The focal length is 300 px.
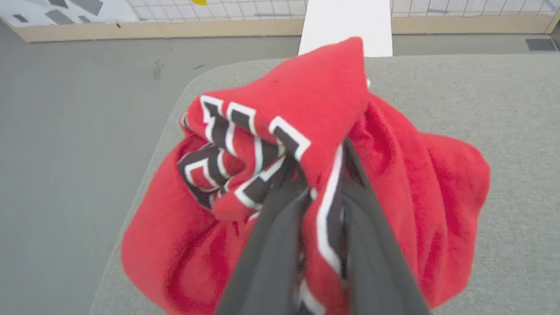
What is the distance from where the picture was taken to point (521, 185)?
0.252m

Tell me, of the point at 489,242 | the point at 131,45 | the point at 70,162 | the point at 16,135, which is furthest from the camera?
the point at 131,45

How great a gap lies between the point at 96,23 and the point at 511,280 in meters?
1.305

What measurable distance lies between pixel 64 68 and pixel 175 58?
0.431 m

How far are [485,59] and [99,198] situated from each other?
0.875m

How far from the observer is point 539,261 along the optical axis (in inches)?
8.82

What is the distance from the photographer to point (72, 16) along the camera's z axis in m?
1.047

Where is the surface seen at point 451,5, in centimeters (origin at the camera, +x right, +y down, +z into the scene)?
(47.0, -41.9, 74.8)

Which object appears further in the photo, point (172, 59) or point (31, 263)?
point (172, 59)

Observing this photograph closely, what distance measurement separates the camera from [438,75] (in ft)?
1.102

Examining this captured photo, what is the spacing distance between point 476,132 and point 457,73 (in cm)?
8.8

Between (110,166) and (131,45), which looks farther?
(131,45)

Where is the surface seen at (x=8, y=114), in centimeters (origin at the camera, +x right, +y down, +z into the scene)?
(-90.0, -14.3, 103.8)

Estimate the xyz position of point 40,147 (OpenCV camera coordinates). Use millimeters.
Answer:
(-702, -31, 932)

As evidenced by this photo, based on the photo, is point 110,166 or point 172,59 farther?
point 172,59

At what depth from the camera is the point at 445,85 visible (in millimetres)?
327

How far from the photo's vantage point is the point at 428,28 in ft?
2.723

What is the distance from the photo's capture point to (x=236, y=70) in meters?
0.422

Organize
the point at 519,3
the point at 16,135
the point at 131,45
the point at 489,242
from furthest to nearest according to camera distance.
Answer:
the point at 131,45 → the point at 16,135 → the point at 519,3 → the point at 489,242

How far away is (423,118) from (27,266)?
91.3 centimetres

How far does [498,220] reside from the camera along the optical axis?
0.243m

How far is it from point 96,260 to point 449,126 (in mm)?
772

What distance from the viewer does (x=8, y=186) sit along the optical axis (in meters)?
0.884
